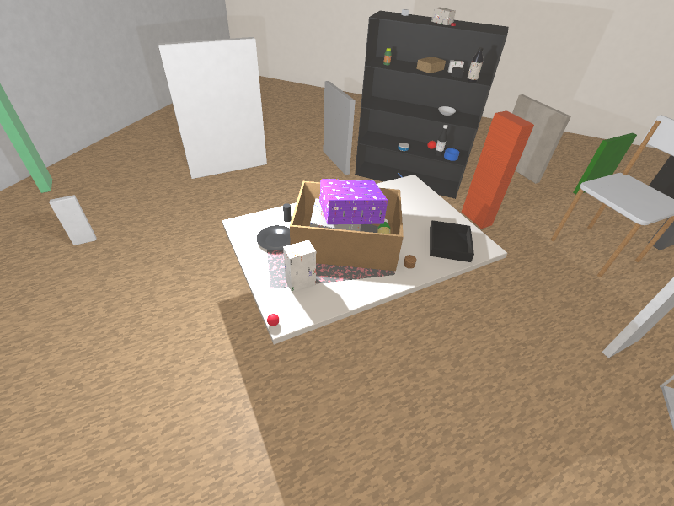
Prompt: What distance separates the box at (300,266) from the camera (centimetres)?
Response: 123

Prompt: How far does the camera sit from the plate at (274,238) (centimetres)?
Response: 150

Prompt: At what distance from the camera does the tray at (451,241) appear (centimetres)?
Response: 154

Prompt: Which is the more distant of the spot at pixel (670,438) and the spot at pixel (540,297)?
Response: spot at pixel (540,297)

